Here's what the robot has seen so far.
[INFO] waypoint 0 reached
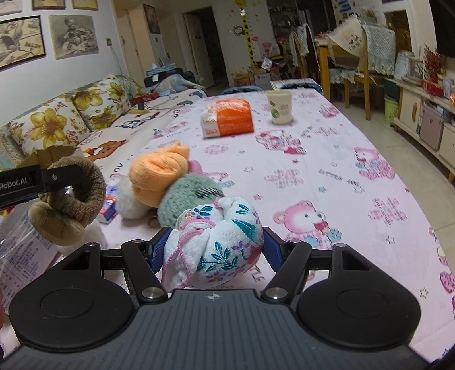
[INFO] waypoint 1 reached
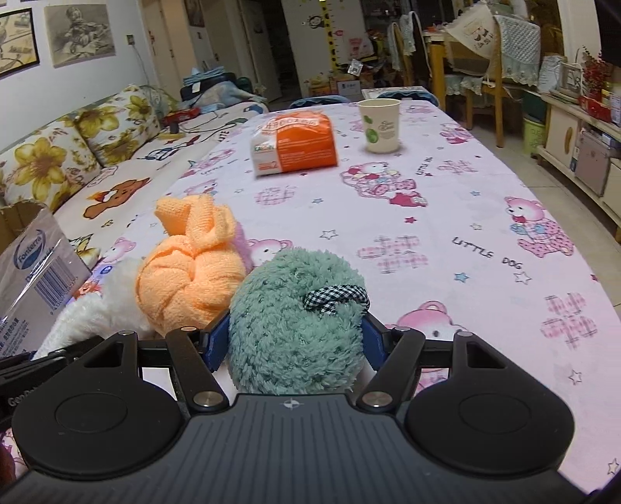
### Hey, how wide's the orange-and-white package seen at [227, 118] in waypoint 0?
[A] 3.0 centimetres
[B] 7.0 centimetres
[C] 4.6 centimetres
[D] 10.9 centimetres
D

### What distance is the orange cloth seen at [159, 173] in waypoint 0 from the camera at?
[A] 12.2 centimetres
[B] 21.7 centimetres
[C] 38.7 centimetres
B

